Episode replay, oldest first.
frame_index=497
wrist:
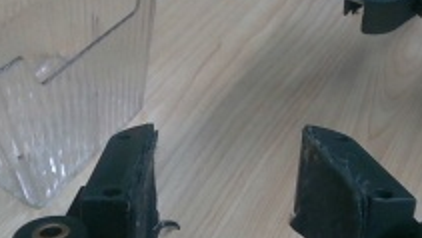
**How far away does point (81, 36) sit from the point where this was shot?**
0.279 metres

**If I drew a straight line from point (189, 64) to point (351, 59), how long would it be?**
0.131 metres

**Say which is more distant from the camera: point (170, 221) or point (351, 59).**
point (351, 59)

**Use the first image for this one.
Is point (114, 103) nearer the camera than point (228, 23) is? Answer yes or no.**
yes

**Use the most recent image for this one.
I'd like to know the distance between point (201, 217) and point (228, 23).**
0.180 metres

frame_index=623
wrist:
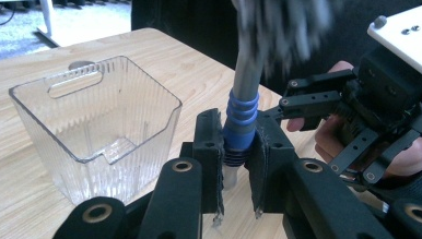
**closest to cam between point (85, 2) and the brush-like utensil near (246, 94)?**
the brush-like utensil near (246, 94)

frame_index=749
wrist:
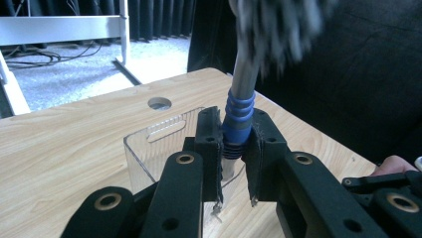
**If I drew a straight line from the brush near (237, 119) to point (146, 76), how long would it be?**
1.753 metres

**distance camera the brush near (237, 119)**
0.085 metres

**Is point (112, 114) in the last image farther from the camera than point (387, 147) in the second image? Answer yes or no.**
yes

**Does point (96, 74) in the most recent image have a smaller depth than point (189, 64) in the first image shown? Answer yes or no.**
no

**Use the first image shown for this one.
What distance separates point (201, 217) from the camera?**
0.241 metres

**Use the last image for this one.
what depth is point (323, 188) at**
0.058 metres

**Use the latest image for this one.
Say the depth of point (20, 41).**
1.271 metres

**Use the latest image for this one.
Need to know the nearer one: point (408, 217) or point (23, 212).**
point (408, 217)

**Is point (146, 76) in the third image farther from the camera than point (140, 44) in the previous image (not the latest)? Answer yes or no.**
yes

